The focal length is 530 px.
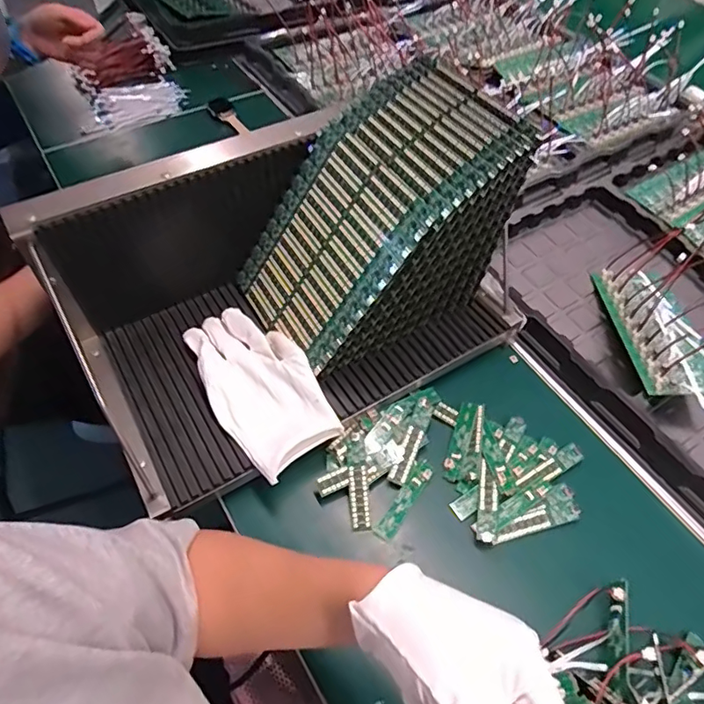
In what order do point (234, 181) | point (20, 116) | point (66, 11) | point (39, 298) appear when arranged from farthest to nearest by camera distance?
point (20, 116) → point (66, 11) → point (39, 298) → point (234, 181)

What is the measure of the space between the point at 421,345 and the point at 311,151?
0.725ft

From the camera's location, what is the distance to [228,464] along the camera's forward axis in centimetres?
46.2

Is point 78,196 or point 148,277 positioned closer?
point 78,196

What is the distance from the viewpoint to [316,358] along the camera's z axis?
0.50 metres

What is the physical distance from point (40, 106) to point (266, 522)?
2.501ft

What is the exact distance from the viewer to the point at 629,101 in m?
0.80

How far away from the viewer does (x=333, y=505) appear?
1.593 ft

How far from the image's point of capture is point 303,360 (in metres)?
0.50

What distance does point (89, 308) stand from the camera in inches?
20.52

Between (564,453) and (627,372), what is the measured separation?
13.4cm

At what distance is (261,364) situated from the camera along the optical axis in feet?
1.67

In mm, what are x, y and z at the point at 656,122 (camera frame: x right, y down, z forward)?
(471, -353, 818)

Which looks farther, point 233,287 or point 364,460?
point 233,287

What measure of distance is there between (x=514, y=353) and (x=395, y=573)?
354mm

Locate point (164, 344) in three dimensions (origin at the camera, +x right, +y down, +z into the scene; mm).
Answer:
(-189, -8, 537)

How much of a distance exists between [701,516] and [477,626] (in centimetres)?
34.3

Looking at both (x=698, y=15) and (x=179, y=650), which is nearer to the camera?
(x=179, y=650)

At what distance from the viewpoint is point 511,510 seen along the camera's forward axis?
1.544 feet

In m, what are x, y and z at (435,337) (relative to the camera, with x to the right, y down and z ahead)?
(0.088, -0.015, 0.559)

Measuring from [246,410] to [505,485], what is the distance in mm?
246

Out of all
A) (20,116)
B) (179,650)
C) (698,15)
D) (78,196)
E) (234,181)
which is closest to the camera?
(179,650)

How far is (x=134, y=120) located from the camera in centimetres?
81.2
